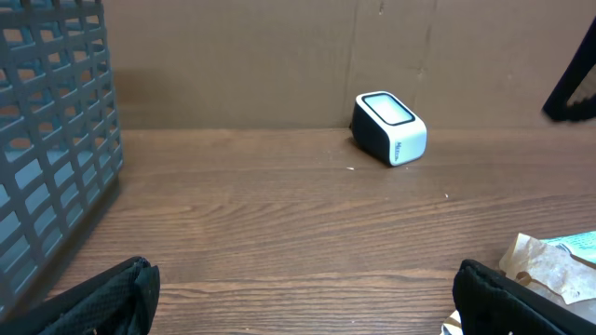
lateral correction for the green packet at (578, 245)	Right 0.293 m.
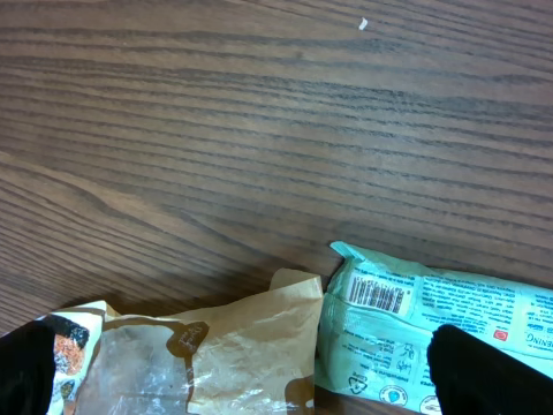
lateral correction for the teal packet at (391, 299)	Right 0.067 m.
